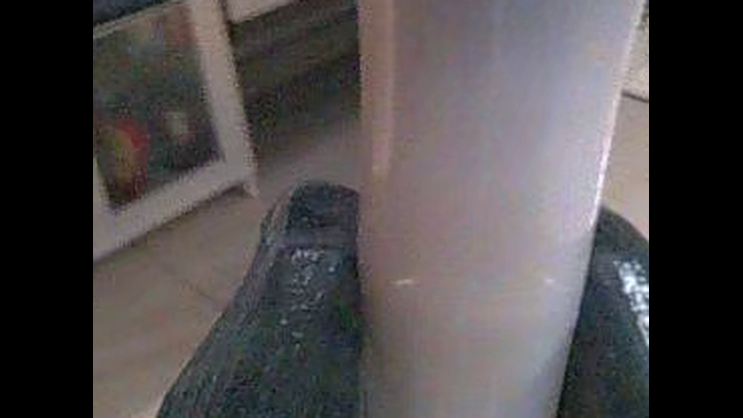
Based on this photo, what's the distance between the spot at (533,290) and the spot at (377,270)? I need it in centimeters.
1.3 centimeters
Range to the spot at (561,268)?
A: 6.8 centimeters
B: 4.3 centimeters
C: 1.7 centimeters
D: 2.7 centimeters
A
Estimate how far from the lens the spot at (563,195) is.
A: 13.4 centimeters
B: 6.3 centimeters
B
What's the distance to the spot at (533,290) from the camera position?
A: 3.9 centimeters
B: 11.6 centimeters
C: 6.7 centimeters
C
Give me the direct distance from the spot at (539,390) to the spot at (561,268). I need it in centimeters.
1.4 centimeters
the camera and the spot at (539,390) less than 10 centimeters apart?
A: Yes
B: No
A
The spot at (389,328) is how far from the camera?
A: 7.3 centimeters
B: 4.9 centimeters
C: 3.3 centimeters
A
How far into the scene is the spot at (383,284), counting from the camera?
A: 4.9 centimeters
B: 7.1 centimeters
B
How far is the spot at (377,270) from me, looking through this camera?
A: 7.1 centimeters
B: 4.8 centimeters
A
